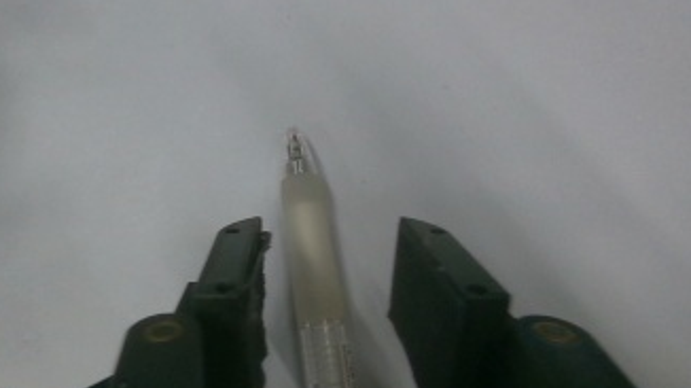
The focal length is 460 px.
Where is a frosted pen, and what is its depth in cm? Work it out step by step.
Position in the image: (316, 278)
Opposite edges: (296, 312), (346, 305)
Apparent size = sqrt((346 - 296)**2 + (312 - 305)**2) = 50 px
True size ~ 1.3 cm
Distance from the camera = focal length * true size / apparent size = 460 * 1.3 / 50 = 12.0 cm
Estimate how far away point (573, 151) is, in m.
0.129
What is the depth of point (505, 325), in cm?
7.1
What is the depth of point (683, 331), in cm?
11.2
